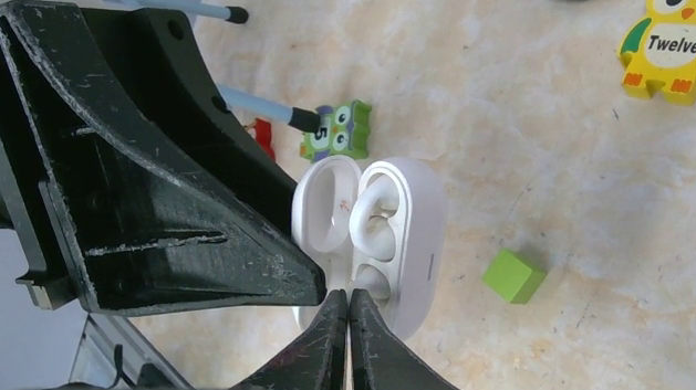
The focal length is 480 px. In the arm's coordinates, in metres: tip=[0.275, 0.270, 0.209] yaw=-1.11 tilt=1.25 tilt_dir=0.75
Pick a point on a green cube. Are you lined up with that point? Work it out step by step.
Green cube: at (513, 276)
Spot straight below the gripper: (558, 332)
Gap right in the picture ≈ -0.015 m
Gap up in the picture ≈ 0.032 m
Picture right, in the arm's axes = (cos(yaw), sin(yaw)) = (cos(-1.11), sin(-1.11)) = (0.445, -0.896)
Picture up, in the arm's axes = (-sin(yaw), cos(yaw)) = (0.896, 0.445)
Move = gap right × picture right + gap up × picture up = -0.015 × (0.445, -0.896) + 0.032 × (0.896, 0.445) = (0.022, 0.028) m
Goal = tip + move = (0.275, 0.270) + (0.022, 0.028) = (0.297, 0.298) m
Length of the move = √(0.022² + 0.028²) = 0.036 m
Lined up (within 0.02 m)? 0.036 ≥ 0.02, so no
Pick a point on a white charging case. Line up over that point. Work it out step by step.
White charging case: at (334, 185)
Spot straight below the gripper: (558, 332)
Gap right in the picture ≈ -0.001 m
Gap up in the picture ≈ 0.035 m
Picture right, in the arm's axes = (cos(yaw), sin(yaw)) = (cos(-1.11), sin(-1.11)) = (0.445, -0.896)
Picture up, in the arm's axes = (-sin(yaw), cos(yaw)) = (0.896, 0.445)
Move = gap right × picture right + gap up × picture up = -0.001 × (0.445, -0.896) + 0.035 × (0.896, 0.445) = (0.031, 0.016) m
Goal = tip + move = (0.275, 0.270) + (0.031, 0.016) = (0.306, 0.286) m
Length of the move = √(0.031² + 0.016²) = 0.035 m
Lined up before the move (within 0.02 m)? 0.035 ≥ 0.02, so no
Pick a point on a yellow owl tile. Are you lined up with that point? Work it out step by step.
Yellow owl tile: at (677, 48)
Spot straight below the gripper: (558, 332)
Gap right in the picture ≈ 0.089 m
Gap up in the picture ≈ 0.147 m
Picture right, in the arm's axes = (cos(yaw), sin(yaw)) = (cos(-1.11), sin(-1.11)) = (0.445, -0.896)
Picture up, in the arm's axes = (-sin(yaw), cos(yaw)) = (0.896, 0.445)
Move = gap right × picture right + gap up × picture up = 0.089 × (0.445, -0.896) + 0.147 × (0.896, 0.445) = (0.171, -0.014) m
Goal = tip + move = (0.275, 0.270) + (0.171, -0.014) = (0.446, 0.256) m
Length of the move = √(0.171² + (-0.014)²) = 0.172 m
Lined up (within 0.02 m)? 0.172 ≥ 0.02, so no
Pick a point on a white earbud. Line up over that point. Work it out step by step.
White earbud: at (371, 232)
Spot straight below the gripper: (558, 332)
Gap right in the picture ≈ 0.009 m (measured in the arm's xy plane; from this camera angle, the point appears left of the landing spot)
Gap up in the picture ≈ 0.019 m
Picture right, in the arm's axes = (cos(yaw), sin(yaw)) = (cos(-1.11), sin(-1.11)) = (0.445, -0.896)
Picture up, in the arm's axes = (-sin(yaw), cos(yaw)) = (0.896, 0.445)
Move = gap right × picture right + gap up × picture up = 0.009 × (0.445, -0.896) + 0.019 × (0.896, 0.445) = (0.021, 0.000) m
Goal = tip + move = (0.275, 0.270) + (0.021, 0.000) = (0.296, 0.270) m
Length of the move = √(0.021² + 0.000²) = 0.021 m
Lined up before the move (within 0.02 m)? 0.021 ≥ 0.02, so no
